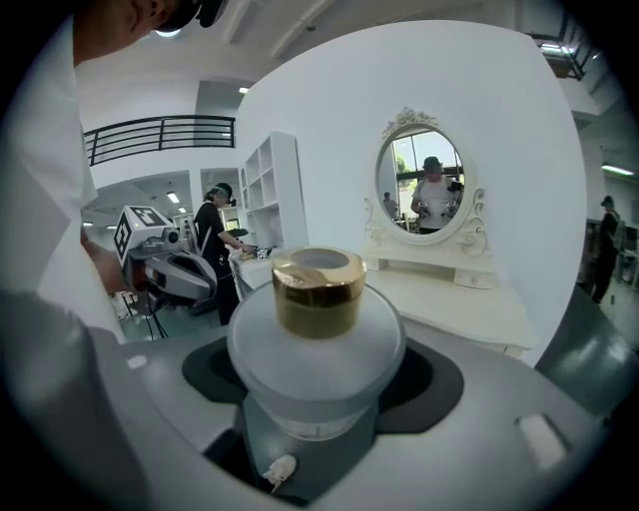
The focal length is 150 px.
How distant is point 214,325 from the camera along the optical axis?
165.6 centimetres

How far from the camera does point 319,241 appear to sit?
153.5cm

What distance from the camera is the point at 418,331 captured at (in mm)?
411

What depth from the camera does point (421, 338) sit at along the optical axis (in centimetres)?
40.0
